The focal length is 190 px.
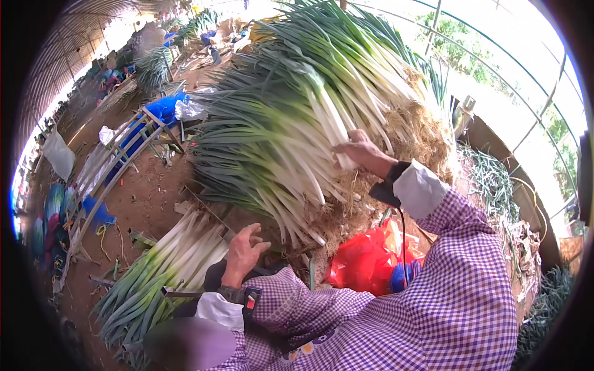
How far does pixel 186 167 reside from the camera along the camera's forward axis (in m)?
1.174

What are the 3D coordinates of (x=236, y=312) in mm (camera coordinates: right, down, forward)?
(-130, 263, 289)

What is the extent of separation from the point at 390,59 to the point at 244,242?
930 millimetres

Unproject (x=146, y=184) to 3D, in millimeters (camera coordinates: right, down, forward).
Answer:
(-1203, 44, 1104)

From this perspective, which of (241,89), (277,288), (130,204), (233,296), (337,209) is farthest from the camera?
(130,204)

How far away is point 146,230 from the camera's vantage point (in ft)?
2.919

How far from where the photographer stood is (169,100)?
1466 millimetres

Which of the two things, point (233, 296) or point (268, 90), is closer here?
point (233, 296)

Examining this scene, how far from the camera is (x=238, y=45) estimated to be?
1.947 metres

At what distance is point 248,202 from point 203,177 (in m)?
0.379

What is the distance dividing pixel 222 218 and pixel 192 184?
0.364 metres

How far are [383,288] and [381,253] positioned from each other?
0.266 m

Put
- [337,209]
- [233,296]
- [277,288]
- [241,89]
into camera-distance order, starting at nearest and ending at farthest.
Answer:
[233,296]
[277,288]
[337,209]
[241,89]

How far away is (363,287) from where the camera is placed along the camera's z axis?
76.3 centimetres

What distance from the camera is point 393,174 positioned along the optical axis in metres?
0.333

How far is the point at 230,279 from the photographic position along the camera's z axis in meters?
0.335

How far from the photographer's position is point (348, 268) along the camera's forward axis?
81.7 centimetres

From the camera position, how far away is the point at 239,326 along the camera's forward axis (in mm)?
293

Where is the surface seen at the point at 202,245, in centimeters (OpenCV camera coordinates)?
(-37.6, 24.8, 60.9)

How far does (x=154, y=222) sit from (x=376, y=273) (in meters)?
1.334

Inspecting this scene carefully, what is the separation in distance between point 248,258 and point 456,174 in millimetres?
1387

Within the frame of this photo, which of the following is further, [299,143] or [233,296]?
[299,143]

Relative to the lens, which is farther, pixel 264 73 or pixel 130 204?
pixel 130 204
